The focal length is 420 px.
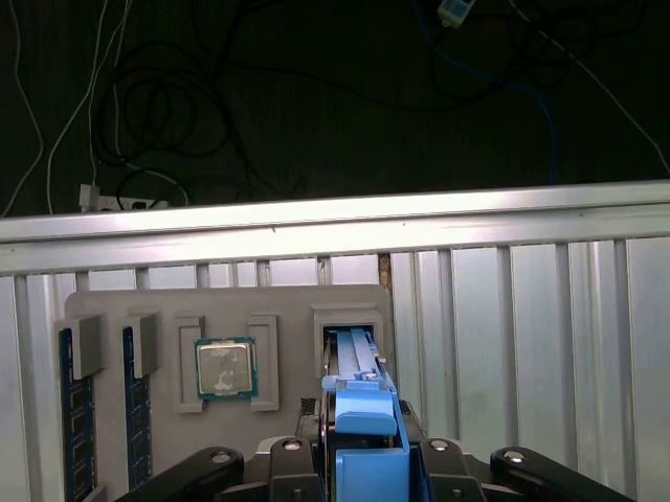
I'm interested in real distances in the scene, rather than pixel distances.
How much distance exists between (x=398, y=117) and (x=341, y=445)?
108.2 centimetres

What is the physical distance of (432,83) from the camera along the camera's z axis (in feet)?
3.607

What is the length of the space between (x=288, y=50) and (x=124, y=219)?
0.970m

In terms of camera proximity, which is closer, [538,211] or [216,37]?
[538,211]

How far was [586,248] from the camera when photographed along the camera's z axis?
27.7 cm

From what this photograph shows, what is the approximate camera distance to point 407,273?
0.275 metres

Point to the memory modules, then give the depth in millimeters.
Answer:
(69,418), 241 millimeters

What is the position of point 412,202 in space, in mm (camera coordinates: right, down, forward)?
(51, -36, 274)

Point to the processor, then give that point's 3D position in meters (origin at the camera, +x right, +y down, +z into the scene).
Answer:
[225, 368], at (-0.067, 0.069, 0.252)

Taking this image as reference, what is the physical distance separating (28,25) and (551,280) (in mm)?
1410

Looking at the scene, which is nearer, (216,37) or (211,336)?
(211,336)

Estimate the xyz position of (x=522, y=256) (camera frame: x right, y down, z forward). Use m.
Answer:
(0.126, 0.000, 0.277)

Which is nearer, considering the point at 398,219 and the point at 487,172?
the point at 398,219

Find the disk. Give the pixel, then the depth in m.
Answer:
(354, 350), 0.194 m

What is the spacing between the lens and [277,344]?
26.0 centimetres

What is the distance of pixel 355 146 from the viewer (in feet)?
3.605

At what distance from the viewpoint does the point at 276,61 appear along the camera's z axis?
1.089 meters

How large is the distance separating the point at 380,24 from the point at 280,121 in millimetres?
372

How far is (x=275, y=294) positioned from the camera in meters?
0.265

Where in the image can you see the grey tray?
(283,305)

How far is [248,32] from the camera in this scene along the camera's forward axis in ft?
3.560
